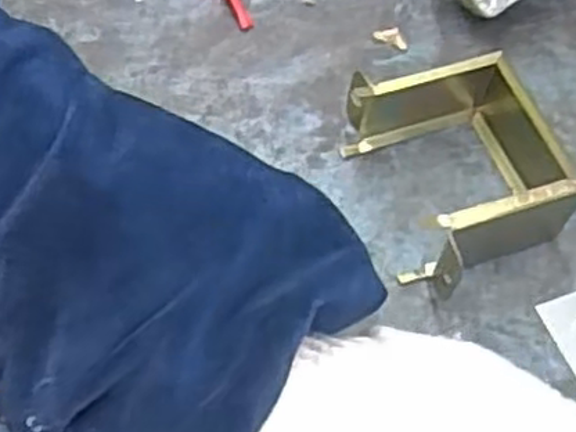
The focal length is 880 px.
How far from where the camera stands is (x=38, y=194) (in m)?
0.246

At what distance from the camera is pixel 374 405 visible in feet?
0.824

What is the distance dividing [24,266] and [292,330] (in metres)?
0.074

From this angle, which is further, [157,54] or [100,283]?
[157,54]

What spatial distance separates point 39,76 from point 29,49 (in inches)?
0.58

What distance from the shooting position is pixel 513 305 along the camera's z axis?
347 millimetres

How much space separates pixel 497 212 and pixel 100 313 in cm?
15.3

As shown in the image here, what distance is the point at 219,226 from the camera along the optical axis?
9.85 inches

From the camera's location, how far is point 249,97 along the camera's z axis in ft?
1.273

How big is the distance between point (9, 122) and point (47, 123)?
13 mm

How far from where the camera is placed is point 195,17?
407mm

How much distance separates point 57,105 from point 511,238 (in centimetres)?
18.7

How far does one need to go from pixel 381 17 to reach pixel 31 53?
0.181 meters

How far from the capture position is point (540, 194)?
0.323 m

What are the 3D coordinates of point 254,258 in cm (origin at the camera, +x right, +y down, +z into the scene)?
(-1.0, 1.1, 24.8)

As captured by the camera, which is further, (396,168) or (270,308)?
(396,168)

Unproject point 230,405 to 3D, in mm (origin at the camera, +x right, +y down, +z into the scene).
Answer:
(-15, 47, 226)

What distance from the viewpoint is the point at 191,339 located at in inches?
9.20

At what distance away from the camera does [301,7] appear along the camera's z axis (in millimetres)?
414

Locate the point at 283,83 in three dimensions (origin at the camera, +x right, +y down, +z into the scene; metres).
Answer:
(-0.002, -0.059, 0.391)

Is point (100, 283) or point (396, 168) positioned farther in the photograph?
point (396, 168)
